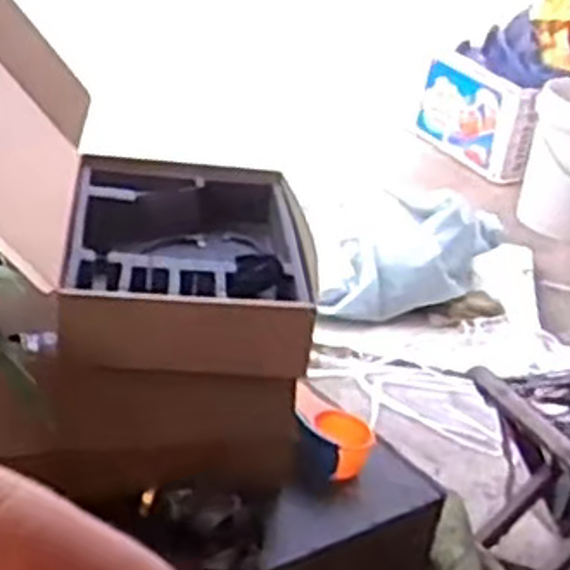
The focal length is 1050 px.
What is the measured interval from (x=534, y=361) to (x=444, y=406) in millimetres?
304

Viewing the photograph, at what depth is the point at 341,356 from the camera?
1.86 meters

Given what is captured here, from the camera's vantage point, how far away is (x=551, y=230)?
237.8 centimetres

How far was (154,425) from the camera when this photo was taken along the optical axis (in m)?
1.04

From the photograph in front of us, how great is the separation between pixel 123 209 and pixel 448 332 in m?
0.88

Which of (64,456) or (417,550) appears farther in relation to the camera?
(417,550)

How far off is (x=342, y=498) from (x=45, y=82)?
0.61 meters

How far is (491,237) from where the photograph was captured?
6.886ft

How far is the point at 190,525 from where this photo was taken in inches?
42.66

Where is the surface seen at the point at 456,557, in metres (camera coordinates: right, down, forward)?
(0.209, 0.331, 1.272)

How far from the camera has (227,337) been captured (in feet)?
3.60

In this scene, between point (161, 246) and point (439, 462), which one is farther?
point (439, 462)

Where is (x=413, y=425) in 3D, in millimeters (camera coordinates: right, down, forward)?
(205, 226, 1684)

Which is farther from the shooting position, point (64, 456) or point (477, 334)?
point (477, 334)

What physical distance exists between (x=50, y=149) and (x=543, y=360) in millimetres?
1081

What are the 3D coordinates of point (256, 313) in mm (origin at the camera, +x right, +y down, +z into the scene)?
(-30, 30, 1076)

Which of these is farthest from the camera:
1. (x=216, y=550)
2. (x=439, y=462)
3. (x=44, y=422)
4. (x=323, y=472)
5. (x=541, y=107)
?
(x=541, y=107)

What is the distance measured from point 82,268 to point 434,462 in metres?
0.75

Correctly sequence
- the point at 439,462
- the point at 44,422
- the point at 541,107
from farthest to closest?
the point at 541,107 → the point at 439,462 → the point at 44,422

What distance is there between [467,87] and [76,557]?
254.7 centimetres

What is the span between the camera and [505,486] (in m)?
1.52

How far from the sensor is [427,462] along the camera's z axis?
1.64 metres

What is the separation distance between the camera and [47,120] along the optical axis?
1.23 meters
